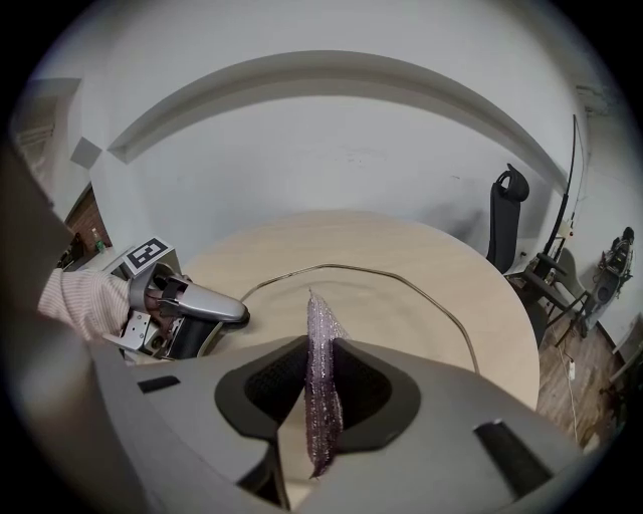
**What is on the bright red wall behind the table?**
The wall behind the table is white, not red, and it has a curved ledge.

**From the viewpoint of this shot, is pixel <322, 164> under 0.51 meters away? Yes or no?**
no

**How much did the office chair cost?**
Can't tell from the photo

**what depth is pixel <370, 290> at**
0.296 meters or so.

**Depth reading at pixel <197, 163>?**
Somewhere near 0.627 meters.

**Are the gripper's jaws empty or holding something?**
Holding something

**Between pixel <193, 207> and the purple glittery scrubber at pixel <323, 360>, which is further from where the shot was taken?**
pixel <193, 207>

